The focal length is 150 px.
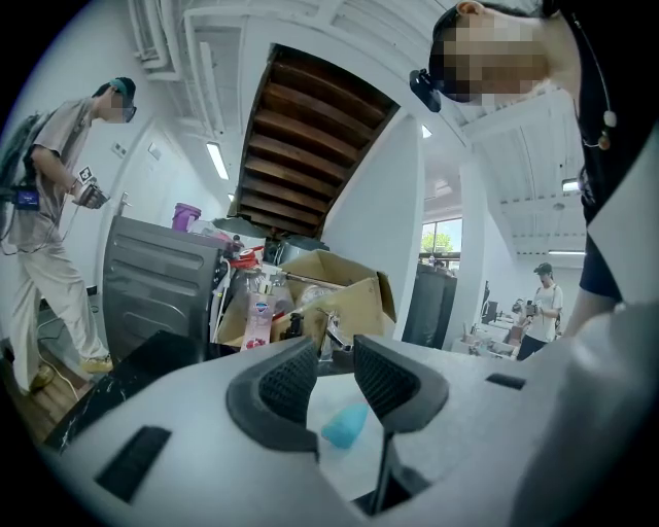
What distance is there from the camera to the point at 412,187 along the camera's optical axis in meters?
1.007

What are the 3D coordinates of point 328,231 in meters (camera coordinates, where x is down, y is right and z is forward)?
(-0.461, -0.035, 2.315)

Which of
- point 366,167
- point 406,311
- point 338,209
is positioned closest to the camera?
point 406,311

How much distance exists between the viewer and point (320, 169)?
1596 millimetres

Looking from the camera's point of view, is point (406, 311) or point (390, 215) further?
point (390, 215)

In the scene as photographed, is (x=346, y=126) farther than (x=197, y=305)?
Yes

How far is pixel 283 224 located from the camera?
7.415 feet

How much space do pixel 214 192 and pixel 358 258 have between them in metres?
3.807

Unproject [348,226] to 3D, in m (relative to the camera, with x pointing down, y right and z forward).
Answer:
(-0.406, 0.202, 1.784)

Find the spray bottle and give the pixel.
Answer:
[344, 424]

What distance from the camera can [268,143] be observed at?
4.393 feet

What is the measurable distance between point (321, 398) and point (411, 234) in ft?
3.280

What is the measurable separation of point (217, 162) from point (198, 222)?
96.70 inches

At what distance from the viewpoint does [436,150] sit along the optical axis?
1.305 meters

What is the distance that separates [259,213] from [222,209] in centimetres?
271.9

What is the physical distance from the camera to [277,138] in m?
1.363

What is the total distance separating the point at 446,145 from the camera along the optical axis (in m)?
1.170

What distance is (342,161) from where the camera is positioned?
1612mm
